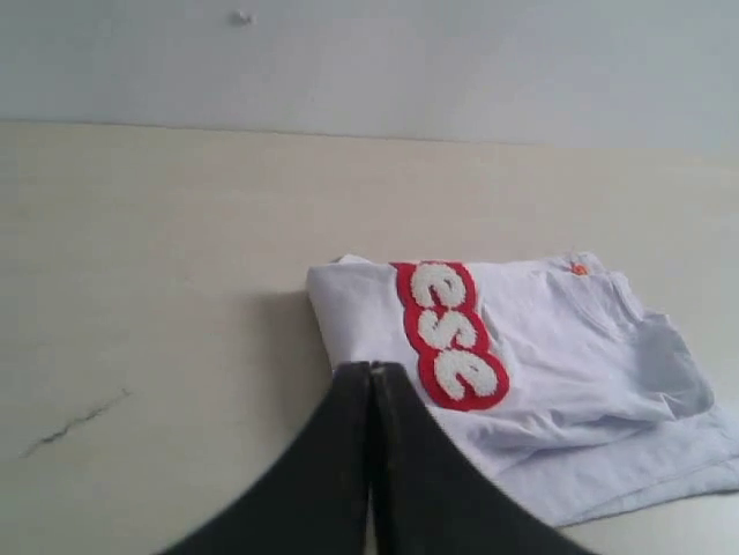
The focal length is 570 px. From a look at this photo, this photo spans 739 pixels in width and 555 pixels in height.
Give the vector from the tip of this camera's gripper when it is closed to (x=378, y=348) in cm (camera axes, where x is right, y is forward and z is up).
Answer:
(0.6, 28.8, -3.8)

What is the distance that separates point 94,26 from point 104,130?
0.342ft

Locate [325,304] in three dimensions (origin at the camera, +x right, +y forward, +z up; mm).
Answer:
(-33, 434, -41)

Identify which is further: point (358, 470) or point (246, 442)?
point (246, 442)

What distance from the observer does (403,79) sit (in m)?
0.65

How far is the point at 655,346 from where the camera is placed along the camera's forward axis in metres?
0.49

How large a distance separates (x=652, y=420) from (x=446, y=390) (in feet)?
0.55

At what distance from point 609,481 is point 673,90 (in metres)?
0.60

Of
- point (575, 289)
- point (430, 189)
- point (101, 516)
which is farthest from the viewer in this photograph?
point (430, 189)

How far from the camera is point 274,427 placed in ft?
1.24

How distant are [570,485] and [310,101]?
1.506 ft

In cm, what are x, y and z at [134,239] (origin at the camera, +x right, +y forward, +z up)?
(-19.5, 47.7, 1.0)

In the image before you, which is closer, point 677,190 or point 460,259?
point 460,259

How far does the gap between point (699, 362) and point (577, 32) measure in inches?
15.36

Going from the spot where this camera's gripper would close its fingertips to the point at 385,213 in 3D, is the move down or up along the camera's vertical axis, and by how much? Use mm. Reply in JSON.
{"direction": "up", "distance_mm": 72}

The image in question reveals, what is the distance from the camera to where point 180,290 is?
448 mm

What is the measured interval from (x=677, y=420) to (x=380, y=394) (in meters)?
0.45

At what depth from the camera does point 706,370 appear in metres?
0.52

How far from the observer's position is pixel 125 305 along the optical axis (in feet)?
1.39

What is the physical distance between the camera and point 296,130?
66.3 centimetres

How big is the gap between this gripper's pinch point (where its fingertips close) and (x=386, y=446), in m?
0.04

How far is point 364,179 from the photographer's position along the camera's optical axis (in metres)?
0.63

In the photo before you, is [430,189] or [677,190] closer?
[430,189]

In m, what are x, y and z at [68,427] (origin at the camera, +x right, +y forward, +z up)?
(-0.181, 0.348, -0.106)

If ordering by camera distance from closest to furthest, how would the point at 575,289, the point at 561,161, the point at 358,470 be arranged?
1. the point at 358,470
2. the point at 575,289
3. the point at 561,161

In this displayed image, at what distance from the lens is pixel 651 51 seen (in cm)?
72.7

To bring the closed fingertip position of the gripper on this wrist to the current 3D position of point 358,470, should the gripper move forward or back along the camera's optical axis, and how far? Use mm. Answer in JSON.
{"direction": "back", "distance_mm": 41}
